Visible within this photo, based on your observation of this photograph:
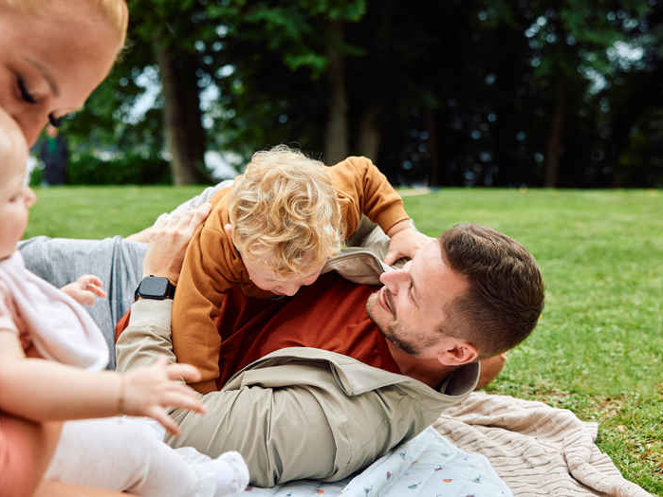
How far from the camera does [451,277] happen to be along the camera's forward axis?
2408 mm

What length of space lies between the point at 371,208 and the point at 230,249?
85 cm

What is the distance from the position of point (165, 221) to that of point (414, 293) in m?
1.15

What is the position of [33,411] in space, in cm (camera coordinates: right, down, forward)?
(-49, 27, 106)

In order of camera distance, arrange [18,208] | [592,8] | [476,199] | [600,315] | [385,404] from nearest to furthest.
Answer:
[18,208] → [385,404] → [600,315] → [476,199] → [592,8]

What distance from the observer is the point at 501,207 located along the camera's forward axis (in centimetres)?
981

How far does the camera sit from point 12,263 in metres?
1.16

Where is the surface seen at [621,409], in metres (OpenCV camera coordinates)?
(1.44, 0.80, 3.28)

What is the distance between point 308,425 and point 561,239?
6.01m

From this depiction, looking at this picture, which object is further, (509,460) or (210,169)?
(210,169)

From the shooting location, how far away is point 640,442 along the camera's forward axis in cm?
296

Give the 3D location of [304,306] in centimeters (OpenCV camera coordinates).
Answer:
(-11, 24, 269)

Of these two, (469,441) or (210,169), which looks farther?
(210,169)

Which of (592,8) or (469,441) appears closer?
(469,441)

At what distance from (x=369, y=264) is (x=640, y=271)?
426 centimetres

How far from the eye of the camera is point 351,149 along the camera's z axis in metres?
18.5

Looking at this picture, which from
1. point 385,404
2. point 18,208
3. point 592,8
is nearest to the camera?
point 18,208

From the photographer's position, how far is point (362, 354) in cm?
258

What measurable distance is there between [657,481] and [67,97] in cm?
256

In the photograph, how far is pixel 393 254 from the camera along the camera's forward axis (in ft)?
9.59

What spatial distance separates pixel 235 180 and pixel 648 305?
143 inches

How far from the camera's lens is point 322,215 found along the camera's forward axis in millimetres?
2377

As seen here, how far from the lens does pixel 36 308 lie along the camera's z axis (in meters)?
1.15
